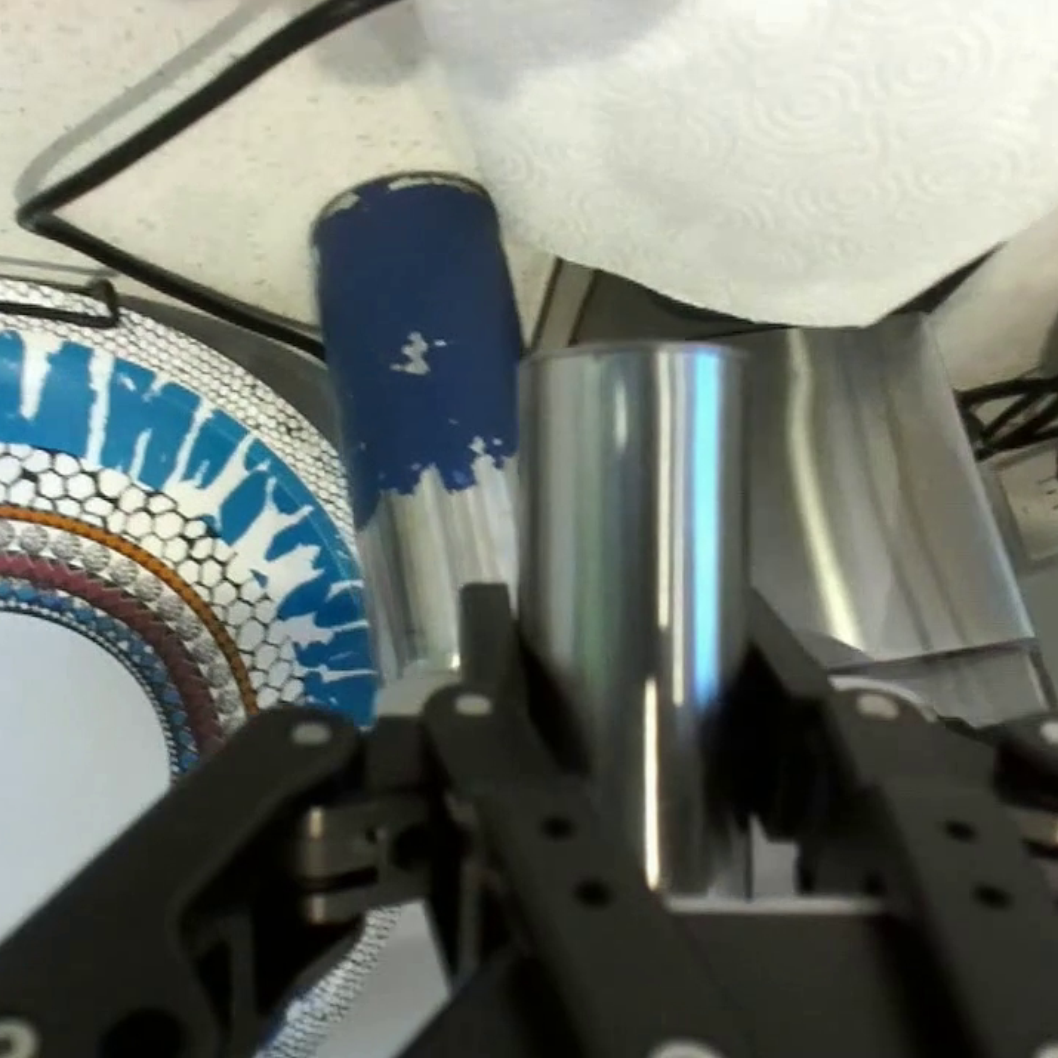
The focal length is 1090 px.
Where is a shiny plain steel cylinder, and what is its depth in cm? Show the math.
Location: (634, 515)
Edges: (521, 619), (743, 618)
Size in the image = √((743 - 521)² + (619 - 618)²) = 222 px
Actual size ≈ 2.8 cm
Depth = focal length × actual size / size in the image = 1090 × 2.8 / 222 = 13.7 cm
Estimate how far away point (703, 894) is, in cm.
13.4
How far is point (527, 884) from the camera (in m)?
0.09
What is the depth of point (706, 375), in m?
0.13
